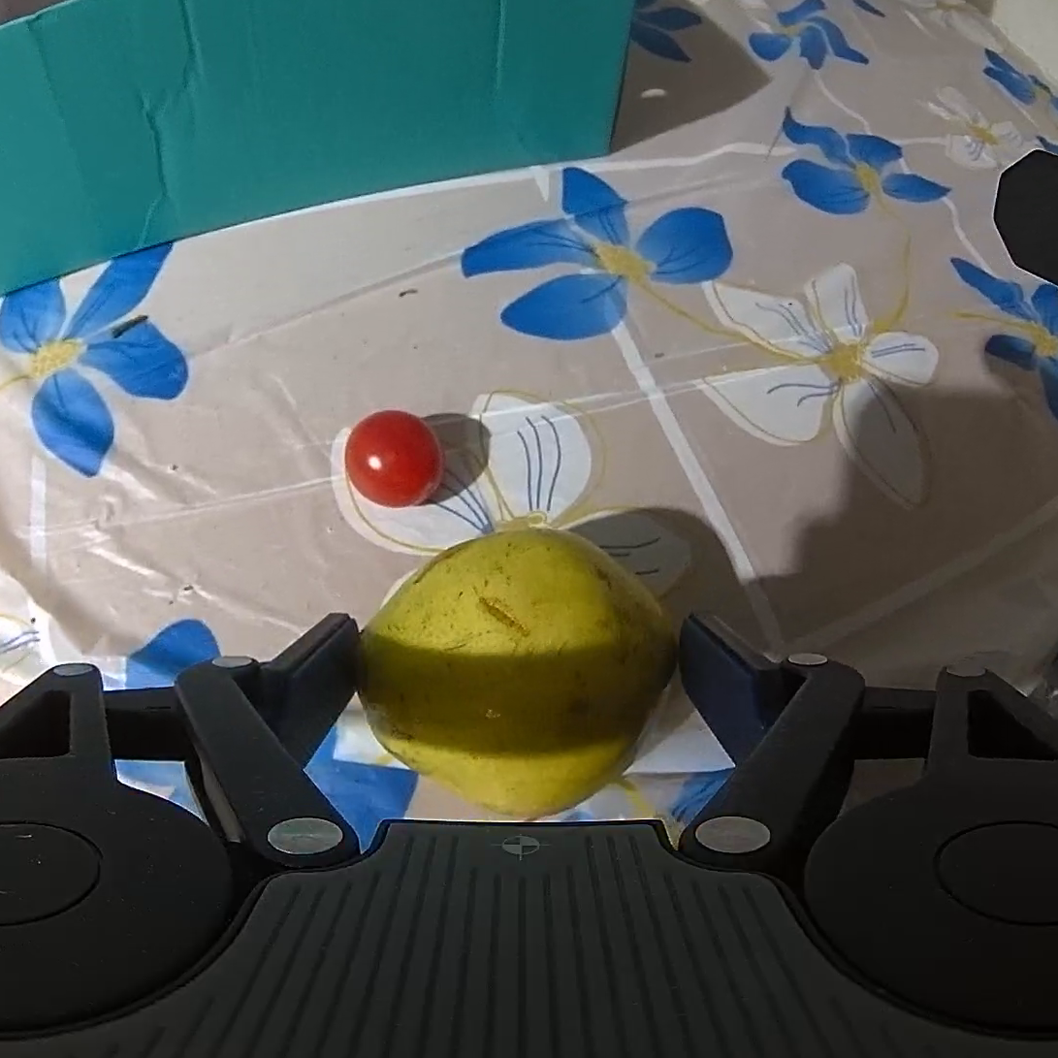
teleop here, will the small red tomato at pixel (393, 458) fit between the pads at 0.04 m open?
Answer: yes
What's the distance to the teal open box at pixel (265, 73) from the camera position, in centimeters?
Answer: 20.5
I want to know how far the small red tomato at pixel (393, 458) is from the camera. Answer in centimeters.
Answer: 18.7
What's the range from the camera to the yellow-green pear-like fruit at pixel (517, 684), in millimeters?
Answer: 116
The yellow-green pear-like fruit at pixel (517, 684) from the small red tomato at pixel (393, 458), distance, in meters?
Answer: 0.086
